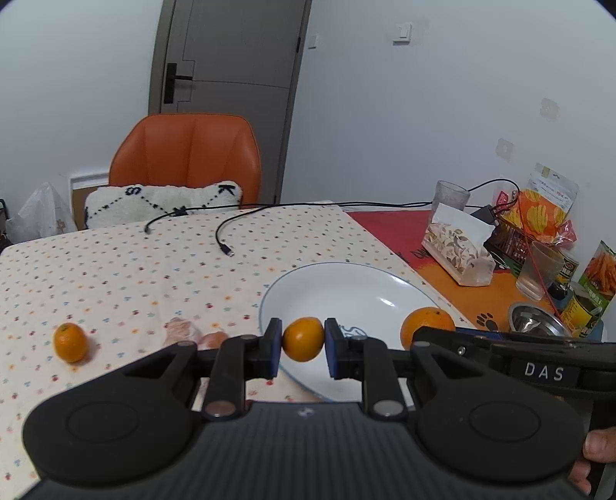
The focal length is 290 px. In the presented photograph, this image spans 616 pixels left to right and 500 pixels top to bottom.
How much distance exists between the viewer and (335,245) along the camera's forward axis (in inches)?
19.13

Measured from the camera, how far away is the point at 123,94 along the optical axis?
1120mm

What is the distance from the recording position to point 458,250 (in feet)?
1.452

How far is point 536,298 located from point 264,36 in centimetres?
177.7

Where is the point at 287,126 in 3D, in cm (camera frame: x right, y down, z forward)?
(-11.3, -84.3, 171.2)

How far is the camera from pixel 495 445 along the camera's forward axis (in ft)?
0.128

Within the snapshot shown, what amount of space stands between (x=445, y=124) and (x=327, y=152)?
2.347 ft

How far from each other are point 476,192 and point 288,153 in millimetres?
1289

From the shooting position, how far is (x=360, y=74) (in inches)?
43.75

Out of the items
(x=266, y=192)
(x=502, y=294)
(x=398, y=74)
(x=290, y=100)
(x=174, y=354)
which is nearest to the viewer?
(x=174, y=354)

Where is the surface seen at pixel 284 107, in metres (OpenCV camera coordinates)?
(-0.130, -0.945, 1.629)

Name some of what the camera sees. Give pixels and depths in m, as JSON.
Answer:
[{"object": "tabletop", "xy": [116, 265], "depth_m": 0.338}]

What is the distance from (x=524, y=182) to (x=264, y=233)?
73.2cm

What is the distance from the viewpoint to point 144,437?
44 millimetres

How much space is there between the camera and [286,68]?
1.486 metres

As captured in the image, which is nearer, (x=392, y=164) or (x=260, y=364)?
(x=260, y=364)

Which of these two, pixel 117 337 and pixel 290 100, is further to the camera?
pixel 290 100

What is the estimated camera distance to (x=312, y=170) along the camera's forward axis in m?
1.578
